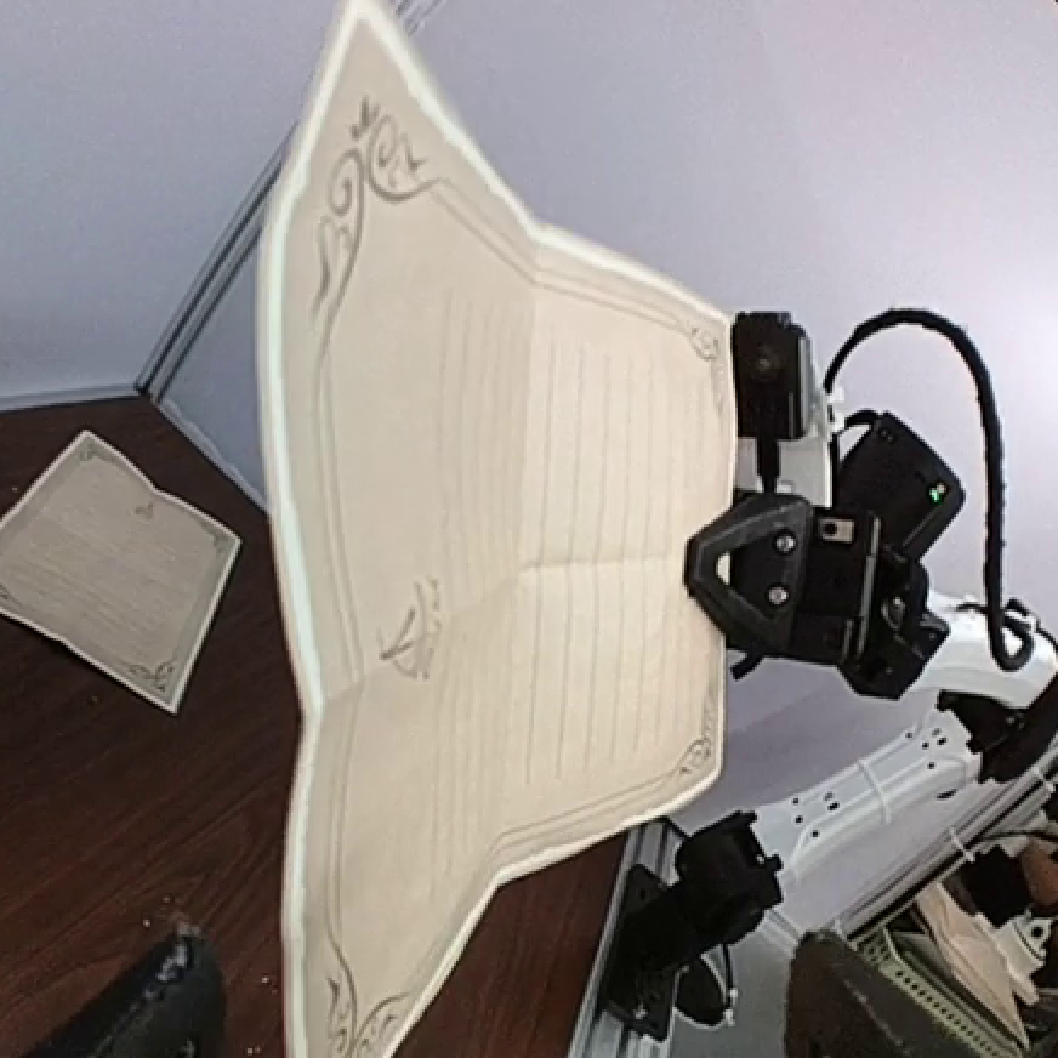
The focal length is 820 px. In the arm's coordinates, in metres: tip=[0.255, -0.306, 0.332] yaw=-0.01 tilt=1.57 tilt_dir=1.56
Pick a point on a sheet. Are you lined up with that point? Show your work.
Sheet: at (501, 401)
Going straight down, the gripper lands: below the picture
Offset right in the picture ≈ -0.025 m
Offset up in the picture ≈ 0.126 m
Picture right, in the arm's axes = (cos(yaw), sin(yaw)) = (cos(-0.01), sin(-0.01)) = (1.000, -0.010)
Picture up, in the arm's axes = (-sin(yaw), cos(yaw)) = (0.010, 1.000)
Move = offset right × picture right + offset up × picture up = -0.025 × (1.000, -0.010) + 0.126 × (0.010, 1.000) = (-0.024, 0.126) m
New position = tip + move = (0.255, -0.306) + (-0.024, 0.126) = (0.231, -0.180) m
Length of the move = √((-0.024)² + 0.126²) = 0.128 m
Lined up (within 0.02 m)? 0.128 ≥ 0.02, so no
